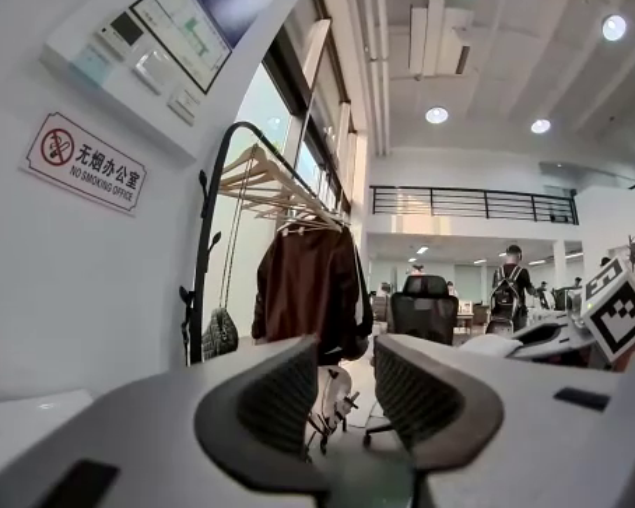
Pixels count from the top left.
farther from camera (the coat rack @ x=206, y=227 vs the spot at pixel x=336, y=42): The spot at pixel x=336, y=42.
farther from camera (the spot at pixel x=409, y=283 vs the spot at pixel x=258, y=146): The spot at pixel x=409, y=283.
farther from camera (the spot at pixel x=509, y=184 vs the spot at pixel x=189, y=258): The spot at pixel x=509, y=184.
